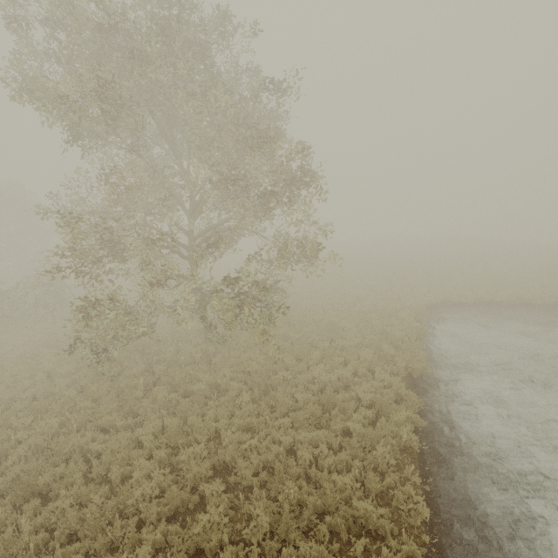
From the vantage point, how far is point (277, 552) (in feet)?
17.8

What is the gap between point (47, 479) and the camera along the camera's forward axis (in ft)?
22.5

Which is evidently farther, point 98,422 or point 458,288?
point 458,288

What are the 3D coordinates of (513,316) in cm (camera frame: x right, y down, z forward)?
(1297, 205, 1545)

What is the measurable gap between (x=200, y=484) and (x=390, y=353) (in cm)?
893

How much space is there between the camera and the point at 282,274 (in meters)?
15.3

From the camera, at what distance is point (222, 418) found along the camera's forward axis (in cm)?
864

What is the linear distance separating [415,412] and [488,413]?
2335 millimetres

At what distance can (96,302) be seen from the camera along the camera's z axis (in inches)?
370

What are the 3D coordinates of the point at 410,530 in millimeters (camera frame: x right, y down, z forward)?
(2642, 5064, 5617)

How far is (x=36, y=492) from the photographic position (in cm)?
690

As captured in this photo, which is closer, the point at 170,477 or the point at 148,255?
the point at 170,477

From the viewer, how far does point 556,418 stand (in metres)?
8.44

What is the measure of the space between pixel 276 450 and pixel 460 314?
553 inches

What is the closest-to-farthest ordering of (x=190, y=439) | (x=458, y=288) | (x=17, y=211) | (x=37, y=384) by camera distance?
(x=190, y=439), (x=37, y=384), (x=458, y=288), (x=17, y=211)

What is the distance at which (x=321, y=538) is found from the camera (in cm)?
560

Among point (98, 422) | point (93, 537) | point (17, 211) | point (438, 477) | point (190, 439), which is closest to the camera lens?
point (93, 537)

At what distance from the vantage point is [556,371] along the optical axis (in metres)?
10.6

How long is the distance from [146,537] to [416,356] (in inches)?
417

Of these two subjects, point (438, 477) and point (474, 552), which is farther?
point (438, 477)

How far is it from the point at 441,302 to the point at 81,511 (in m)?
19.5

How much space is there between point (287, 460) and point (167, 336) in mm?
10012
